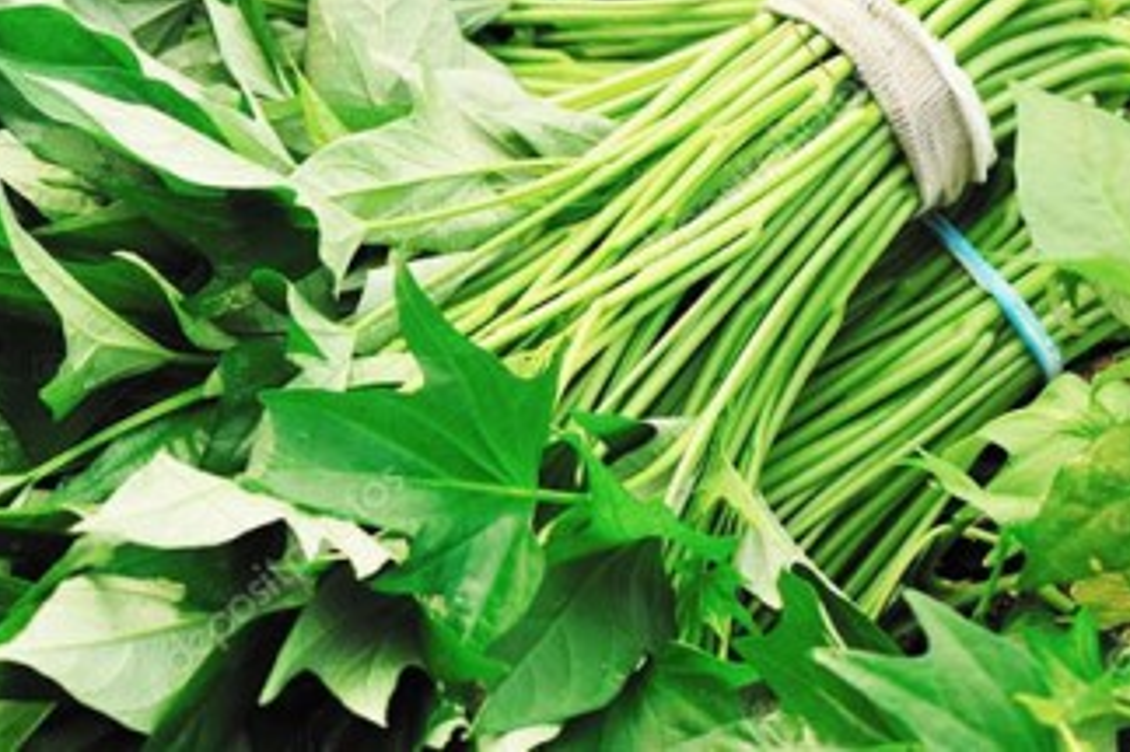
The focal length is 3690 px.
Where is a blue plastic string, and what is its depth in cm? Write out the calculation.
Location: (1002, 295)
Endpoints: (932, 215), (1061, 369)
Size in the image = sqrt((1061 - 932)^2 + (369 - 215)^2) = 201 px
Real size ≈ 6.5 cm
Distance from the camera = focal length * real size / size in the image = 3690 * 6.5 / 201 = 119.3 cm
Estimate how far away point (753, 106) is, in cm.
116.4
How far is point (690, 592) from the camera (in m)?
1.09
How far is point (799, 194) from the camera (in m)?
1.16
